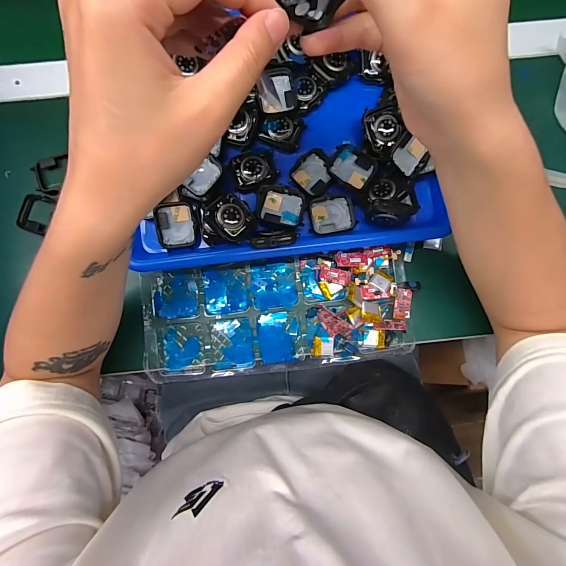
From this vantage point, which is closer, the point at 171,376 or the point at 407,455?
the point at 407,455

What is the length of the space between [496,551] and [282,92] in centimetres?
38.4

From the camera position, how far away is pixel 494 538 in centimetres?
19.8

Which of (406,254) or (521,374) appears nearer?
(521,374)

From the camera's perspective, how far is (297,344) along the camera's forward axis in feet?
1.118

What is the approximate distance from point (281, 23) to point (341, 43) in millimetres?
41

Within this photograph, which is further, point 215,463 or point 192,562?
point 215,463

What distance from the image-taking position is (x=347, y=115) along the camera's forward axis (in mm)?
336

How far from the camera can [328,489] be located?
0.265 meters

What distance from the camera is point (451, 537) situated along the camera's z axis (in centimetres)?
21.1

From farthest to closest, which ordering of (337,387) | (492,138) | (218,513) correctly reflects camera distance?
(337,387) > (218,513) > (492,138)

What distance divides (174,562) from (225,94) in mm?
245

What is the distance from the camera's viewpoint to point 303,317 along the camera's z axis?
34.0 cm

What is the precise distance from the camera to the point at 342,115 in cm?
33.6

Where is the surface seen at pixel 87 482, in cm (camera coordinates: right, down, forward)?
(-13.0, 13.2, 22.5)

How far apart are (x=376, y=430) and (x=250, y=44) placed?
1.053ft

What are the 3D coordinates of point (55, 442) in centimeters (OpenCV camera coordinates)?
(-15.2, 10.6, 22.5)

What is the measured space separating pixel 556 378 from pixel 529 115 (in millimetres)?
317

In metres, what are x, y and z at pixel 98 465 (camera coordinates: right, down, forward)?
(-0.132, 0.131, 0.241)

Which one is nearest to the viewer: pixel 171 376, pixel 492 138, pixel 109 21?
pixel 109 21

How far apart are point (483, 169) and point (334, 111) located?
0.639ft

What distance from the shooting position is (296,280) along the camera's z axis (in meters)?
0.341

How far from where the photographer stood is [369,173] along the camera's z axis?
32.8 centimetres
